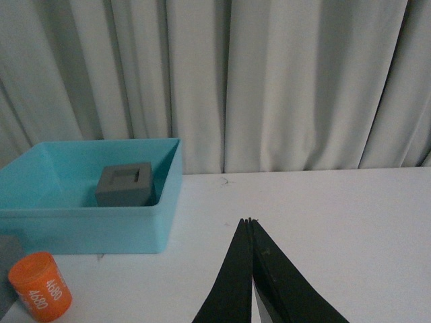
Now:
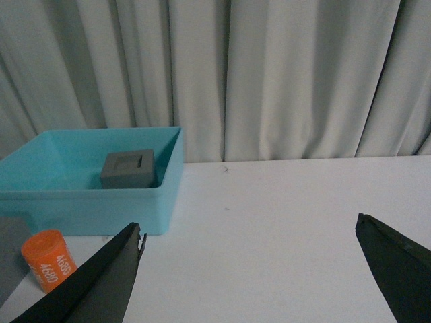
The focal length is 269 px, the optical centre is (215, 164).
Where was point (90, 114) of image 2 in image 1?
[86, 125]
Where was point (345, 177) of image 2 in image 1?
[349, 189]
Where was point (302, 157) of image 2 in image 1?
[303, 168]
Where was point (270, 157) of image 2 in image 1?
[271, 169]
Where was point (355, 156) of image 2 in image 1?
[358, 167]
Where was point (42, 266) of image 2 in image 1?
[30, 292]
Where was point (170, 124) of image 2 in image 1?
[169, 135]
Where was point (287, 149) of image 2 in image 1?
[288, 161]
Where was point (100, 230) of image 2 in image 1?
[95, 248]
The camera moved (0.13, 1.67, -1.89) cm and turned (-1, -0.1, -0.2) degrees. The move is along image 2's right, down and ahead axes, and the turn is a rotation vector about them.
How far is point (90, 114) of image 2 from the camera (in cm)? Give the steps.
In image 1: (86, 125)
Lens distortion: small
Without the rotation = (86, 125) rotated by (1, 0.1, 0.2) degrees = (86, 120)
Shift in y = 120 - 114 = 6 px, too small to triangulate
Estimated depth ≈ 60.8 cm
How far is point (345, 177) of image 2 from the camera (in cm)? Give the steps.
In image 1: (349, 189)
Lens distortion: small
Without the rotation = (349, 189) rotated by (1, 0.1, 0.2) degrees = (349, 185)
Shift in y = 185 - 177 = 8 px, too small to triangulate
Estimated depth ≈ 60.5 cm
